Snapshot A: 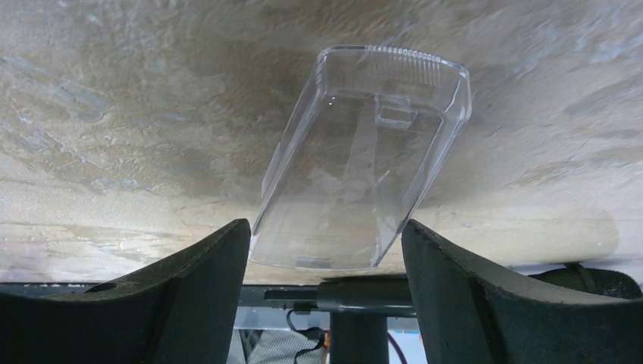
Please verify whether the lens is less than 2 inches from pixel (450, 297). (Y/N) N
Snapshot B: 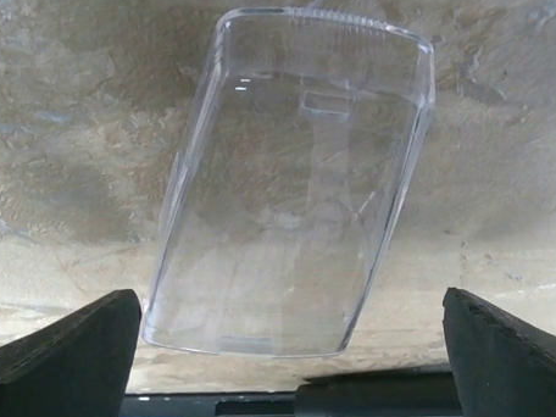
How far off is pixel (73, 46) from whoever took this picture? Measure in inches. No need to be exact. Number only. 4
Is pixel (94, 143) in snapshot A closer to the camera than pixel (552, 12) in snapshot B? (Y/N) N
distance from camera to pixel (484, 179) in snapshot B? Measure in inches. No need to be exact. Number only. 5
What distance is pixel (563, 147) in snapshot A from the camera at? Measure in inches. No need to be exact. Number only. 4
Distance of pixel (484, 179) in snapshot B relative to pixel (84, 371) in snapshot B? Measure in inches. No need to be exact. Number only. 4
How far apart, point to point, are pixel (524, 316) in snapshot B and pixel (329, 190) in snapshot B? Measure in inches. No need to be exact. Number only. 5
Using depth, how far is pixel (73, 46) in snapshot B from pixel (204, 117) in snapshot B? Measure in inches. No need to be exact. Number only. 1
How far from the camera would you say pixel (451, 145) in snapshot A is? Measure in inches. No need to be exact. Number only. 4
